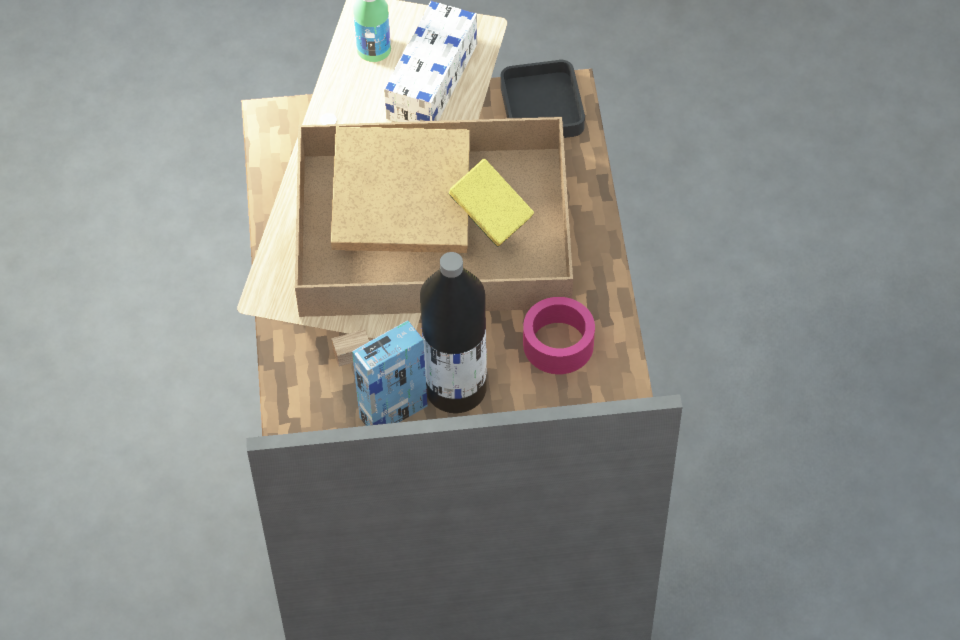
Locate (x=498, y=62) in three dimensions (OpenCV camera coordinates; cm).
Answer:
(3.8, -52.4, 422.9)

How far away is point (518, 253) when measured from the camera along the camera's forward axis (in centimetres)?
310.2

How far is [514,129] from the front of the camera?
3.169 meters

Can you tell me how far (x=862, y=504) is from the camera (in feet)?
11.990

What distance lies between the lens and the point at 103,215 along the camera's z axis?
4024 millimetres

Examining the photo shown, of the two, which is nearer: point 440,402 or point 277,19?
point 440,402

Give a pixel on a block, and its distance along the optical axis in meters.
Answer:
[348,345], 2.983 meters

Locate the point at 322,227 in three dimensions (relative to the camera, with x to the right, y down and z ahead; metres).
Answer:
(-0.237, -0.139, 3.132)

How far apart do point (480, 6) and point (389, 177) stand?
1330mm

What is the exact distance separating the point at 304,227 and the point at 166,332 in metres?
0.821

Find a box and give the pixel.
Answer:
(391, 376)

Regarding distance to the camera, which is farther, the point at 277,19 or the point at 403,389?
the point at 277,19

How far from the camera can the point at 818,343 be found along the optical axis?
12.608 ft

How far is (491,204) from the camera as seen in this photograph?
303.0 centimetres

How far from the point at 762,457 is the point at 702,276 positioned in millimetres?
403

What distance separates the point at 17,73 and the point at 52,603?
47.52 inches

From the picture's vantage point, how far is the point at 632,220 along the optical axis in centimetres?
400.4

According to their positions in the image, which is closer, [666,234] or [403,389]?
[403,389]

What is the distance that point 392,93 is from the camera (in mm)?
3193
